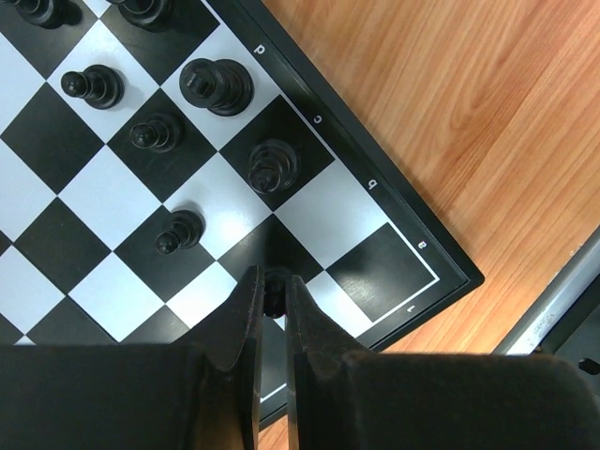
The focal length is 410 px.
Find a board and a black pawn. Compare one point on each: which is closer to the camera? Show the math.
Board: at (25, 202), depth: about 16.7 cm
Black pawn: at (95, 84), depth: about 14.0 cm
Comparison: 14.0 < 16.7
Answer: black pawn
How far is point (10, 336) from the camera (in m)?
0.188
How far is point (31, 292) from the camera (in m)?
0.180
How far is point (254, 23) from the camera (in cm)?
14.0
